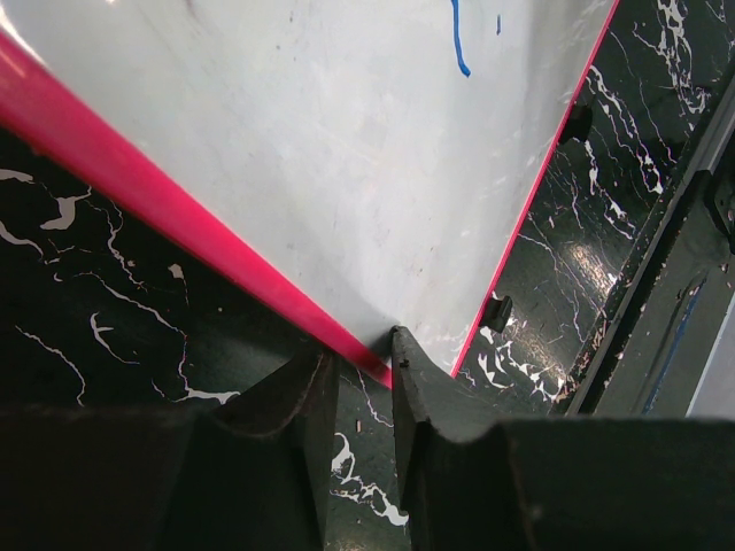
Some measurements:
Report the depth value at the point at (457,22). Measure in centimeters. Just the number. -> 11.4
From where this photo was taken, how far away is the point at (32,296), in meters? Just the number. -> 0.173
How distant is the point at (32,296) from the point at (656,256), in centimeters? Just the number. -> 44.8
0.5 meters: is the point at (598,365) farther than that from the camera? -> No.
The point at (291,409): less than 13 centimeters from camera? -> Yes.
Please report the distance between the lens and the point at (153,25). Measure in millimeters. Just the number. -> 49
